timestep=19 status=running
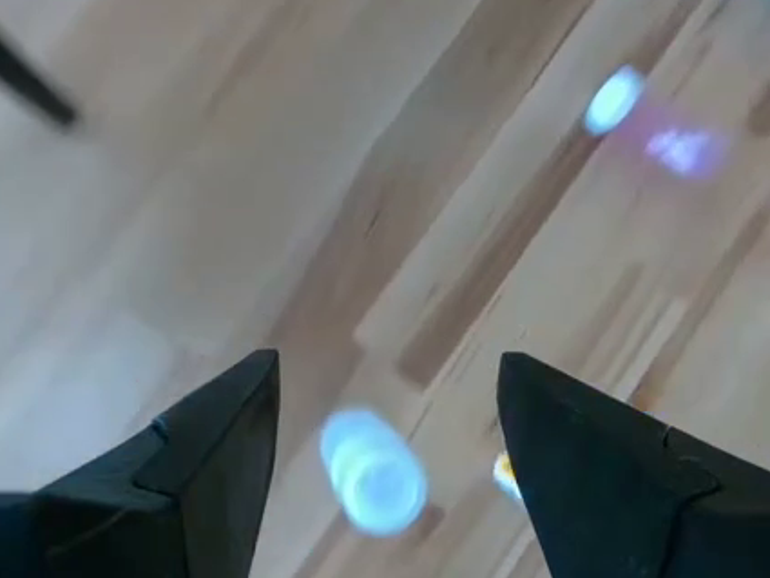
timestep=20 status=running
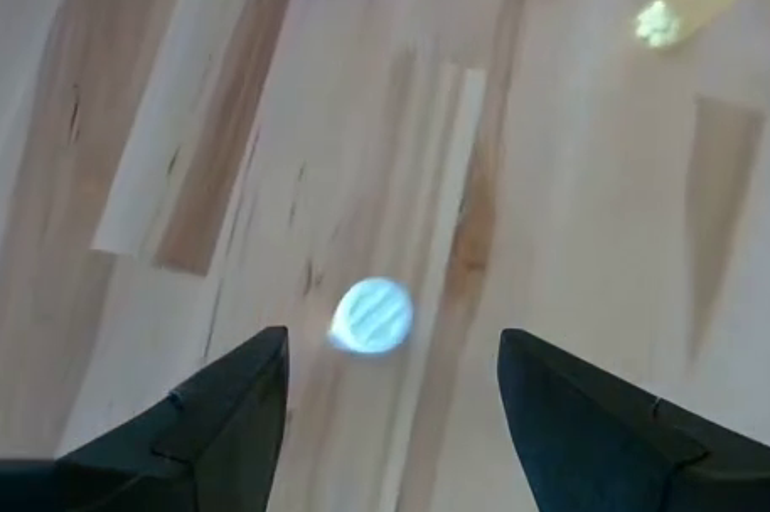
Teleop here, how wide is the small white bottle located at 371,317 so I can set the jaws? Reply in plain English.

20 mm, roughly.

